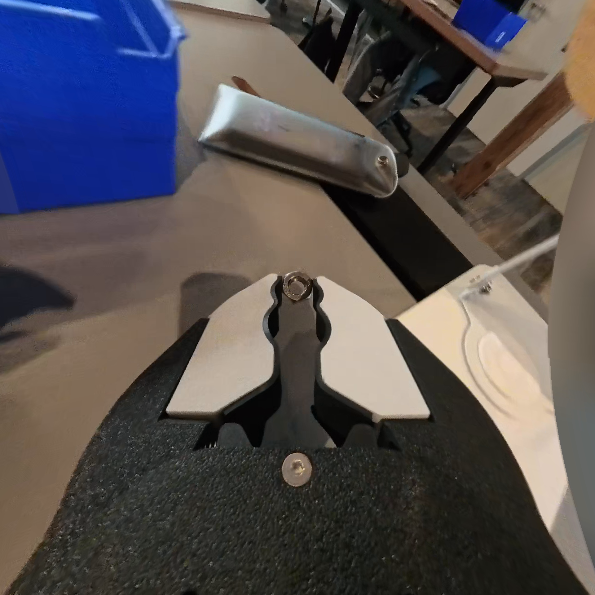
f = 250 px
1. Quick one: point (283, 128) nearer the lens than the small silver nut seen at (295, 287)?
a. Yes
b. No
b. No
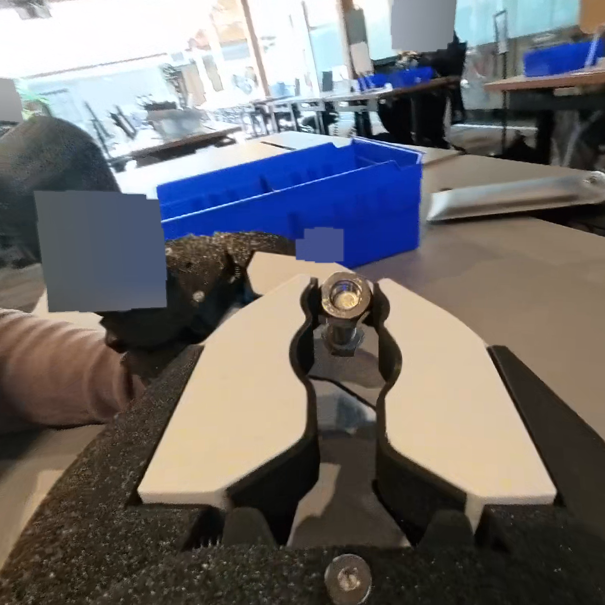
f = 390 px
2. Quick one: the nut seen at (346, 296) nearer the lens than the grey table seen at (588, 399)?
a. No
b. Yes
b. Yes
